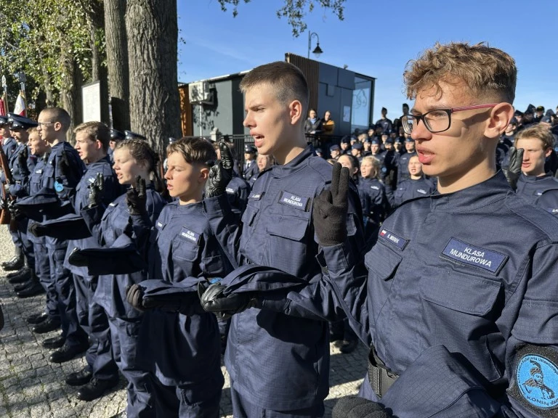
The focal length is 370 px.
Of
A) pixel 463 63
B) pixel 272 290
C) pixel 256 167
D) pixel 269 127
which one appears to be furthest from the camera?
pixel 256 167

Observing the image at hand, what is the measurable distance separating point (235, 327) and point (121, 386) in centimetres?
200

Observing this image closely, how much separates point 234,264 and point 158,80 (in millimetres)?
4640

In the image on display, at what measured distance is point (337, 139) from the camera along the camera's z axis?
54.2 ft

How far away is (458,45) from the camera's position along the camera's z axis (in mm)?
1381

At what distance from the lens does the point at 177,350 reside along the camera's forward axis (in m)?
2.49

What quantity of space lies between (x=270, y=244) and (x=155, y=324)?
3.64 ft

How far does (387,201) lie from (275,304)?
589 centimetres

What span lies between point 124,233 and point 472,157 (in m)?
2.64

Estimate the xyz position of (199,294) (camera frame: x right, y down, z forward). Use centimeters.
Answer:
(-39, 42, 184)

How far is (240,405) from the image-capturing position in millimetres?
2146

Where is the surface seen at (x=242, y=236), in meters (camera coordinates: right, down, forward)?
(-0.23, 0.17, 2.27)

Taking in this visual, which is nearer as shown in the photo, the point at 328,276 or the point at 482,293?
the point at 482,293

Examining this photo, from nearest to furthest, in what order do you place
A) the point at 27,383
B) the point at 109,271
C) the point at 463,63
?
1. the point at 463,63
2. the point at 109,271
3. the point at 27,383

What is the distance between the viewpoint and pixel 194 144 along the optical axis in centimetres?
282

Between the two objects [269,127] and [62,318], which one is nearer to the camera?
[269,127]

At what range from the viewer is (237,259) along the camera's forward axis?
2352mm

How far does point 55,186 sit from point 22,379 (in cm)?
224

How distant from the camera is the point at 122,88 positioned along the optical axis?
8312mm

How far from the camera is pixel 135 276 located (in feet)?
9.93

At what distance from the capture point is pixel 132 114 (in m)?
6.10

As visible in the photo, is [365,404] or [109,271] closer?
[365,404]

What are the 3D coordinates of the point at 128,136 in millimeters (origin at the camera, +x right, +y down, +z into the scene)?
(-2334, -1136, 5766)
